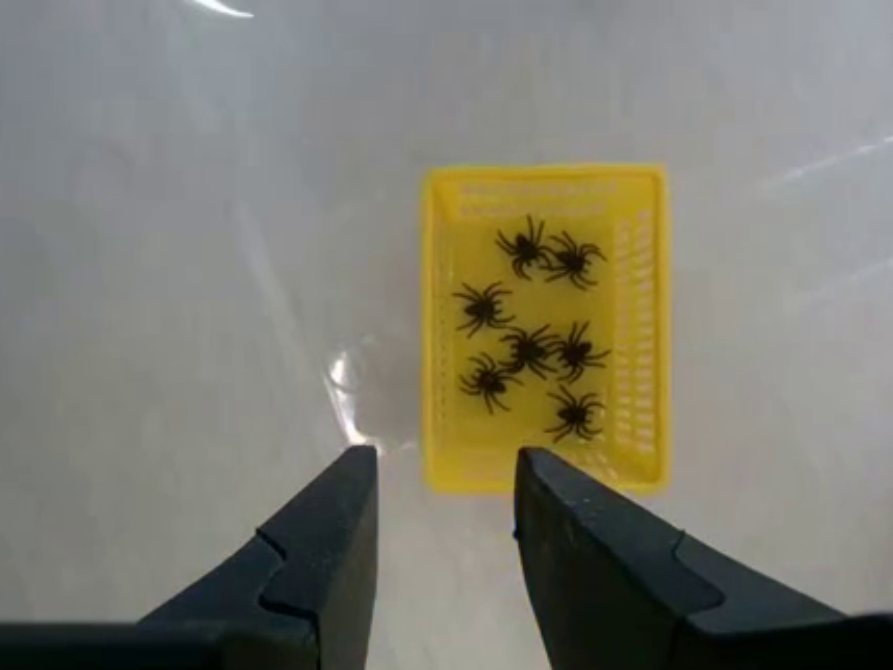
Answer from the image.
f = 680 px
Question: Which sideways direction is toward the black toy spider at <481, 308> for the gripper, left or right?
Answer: Right

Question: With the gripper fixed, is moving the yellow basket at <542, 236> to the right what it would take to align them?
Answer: No

